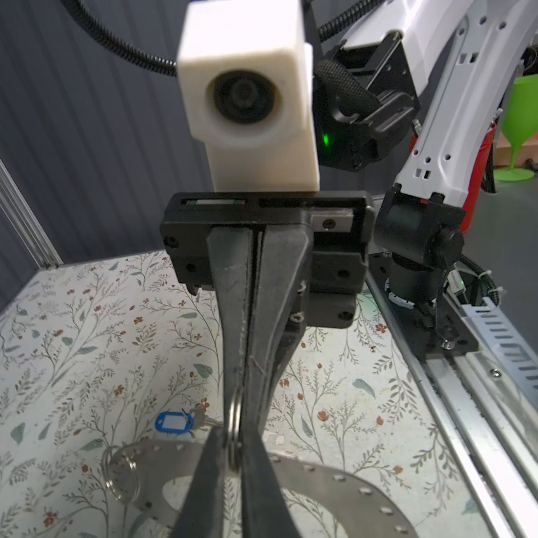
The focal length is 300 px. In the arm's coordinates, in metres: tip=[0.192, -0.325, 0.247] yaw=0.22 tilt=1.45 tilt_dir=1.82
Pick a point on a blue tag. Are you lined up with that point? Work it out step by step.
Blue tag: pixel (173, 423)
Where the gripper would land, going straight down: (230, 447)
Gap right in the picture ≈ -0.123 m
Gap up in the picture ≈ 0.156 m
Picture right, in the arm's axes = (cos(yaw), sin(yaw)) = (cos(0.22), sin(0.22)) = (0.976, 0.218)
Picture up, in the arm's axes = (-sin(yaw), cos(yaw)) = (-0.218, 0.976)
Move = gap right × picture right + gap up × picture up = -0.123 × (0.976, 0.218) + 0.156 × (-0.218, 0.976) = (-0.154, 0.125) m
Target = tip + move = (0.192, -0.325) + (-0.154, 0.125) = (0.038, -0.200) m
Distance to move = √((-0.154)² + 0.125²) = 0.198 m
Lined up (within 0.02 m)? 0.198 ≥ 0.02, so no
